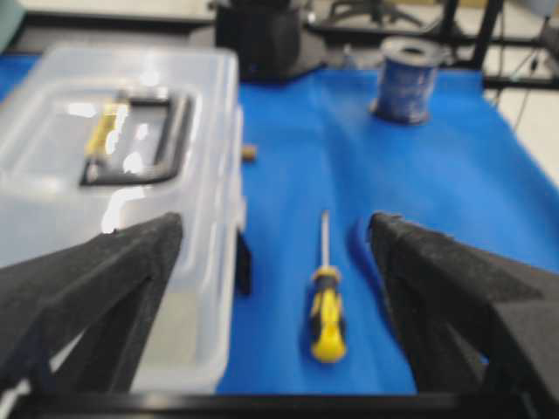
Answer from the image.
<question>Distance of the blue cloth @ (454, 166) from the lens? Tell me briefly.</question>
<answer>Depth: 25.4 inches.</answer>
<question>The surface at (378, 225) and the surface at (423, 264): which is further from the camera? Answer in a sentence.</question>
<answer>The farther one is the surface at (378, 225).</answer>
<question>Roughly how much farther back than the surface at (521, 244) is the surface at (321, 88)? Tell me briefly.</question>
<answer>Around 10.3 inches, I think.</answer>
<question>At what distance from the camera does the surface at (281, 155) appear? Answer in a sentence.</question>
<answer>It's about 25.3 inches away.</answer>
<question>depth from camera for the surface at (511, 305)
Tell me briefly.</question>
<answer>Somewhere near 3.6 inches.</answer>
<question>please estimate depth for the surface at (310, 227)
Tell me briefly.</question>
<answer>21.2 inches from the camera.</answer>
